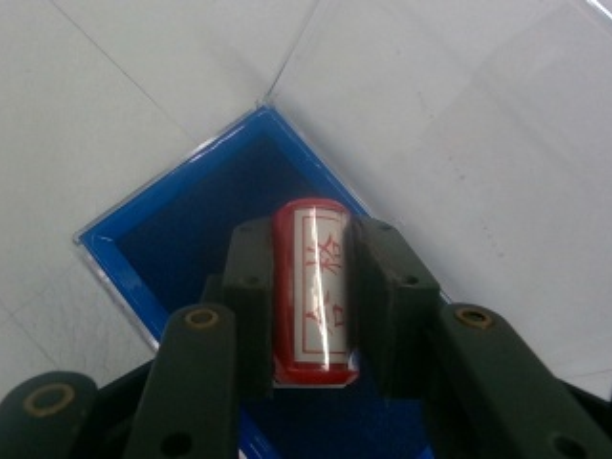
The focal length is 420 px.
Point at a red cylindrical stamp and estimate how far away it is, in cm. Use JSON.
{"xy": [310, 222], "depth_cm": 9.2}
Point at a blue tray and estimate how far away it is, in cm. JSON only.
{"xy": [157, 241], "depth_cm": 14.1}
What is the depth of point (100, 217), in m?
0.145
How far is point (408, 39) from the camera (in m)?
0.188
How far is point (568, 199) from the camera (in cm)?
17.6
